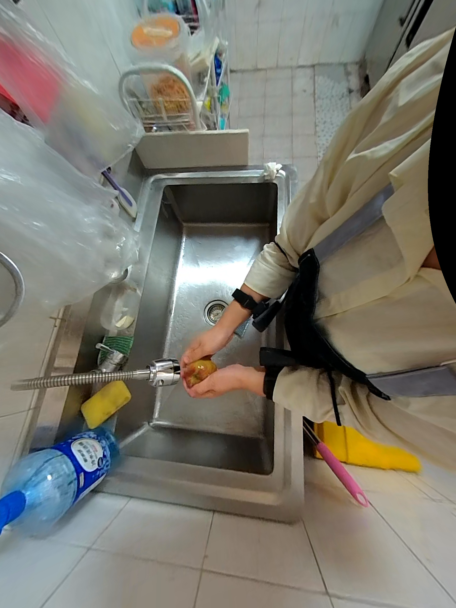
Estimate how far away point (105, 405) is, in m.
0.49
